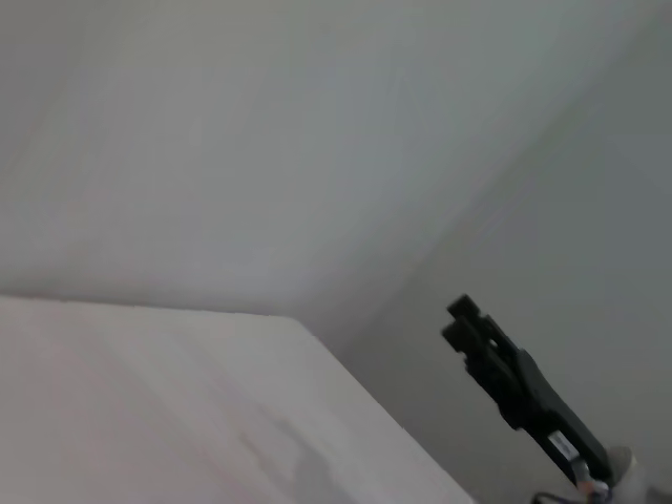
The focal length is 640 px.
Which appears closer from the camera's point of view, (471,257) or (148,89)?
(148,89)

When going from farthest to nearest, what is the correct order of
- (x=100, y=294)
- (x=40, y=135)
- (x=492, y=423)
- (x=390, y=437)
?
(x=492, y=423)
(x=390, y=437)
(x=100, y=294)
(x=40, y=135)

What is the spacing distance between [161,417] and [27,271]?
0.462 ft

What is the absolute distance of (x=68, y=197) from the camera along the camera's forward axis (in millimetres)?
435

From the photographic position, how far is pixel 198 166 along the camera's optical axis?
50.7 cm

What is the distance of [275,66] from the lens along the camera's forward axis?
48.5 cm

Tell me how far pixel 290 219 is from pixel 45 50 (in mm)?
354

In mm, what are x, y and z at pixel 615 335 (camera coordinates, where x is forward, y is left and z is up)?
(966, -429, -121)

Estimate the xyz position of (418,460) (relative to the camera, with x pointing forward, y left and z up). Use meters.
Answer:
(0.757, -0.105, -0.243)

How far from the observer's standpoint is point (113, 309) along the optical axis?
54.2 cm

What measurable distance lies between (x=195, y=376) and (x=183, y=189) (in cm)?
16.2

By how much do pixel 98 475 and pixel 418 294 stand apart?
2.551ft

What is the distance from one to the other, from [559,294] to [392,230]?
0.308m

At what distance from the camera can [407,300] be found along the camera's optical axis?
3.612 feet

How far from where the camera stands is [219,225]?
589mm

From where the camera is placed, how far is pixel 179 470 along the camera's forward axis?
0.428 m

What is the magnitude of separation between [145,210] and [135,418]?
159 mm

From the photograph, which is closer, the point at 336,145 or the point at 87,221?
the point at 87,221

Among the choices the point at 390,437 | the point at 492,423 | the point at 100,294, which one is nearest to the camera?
the point at 100,294

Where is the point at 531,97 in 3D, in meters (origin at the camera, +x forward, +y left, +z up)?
(0.900, -0.283, 0.221)

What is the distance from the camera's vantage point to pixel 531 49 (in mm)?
786

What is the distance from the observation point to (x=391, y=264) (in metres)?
0.982
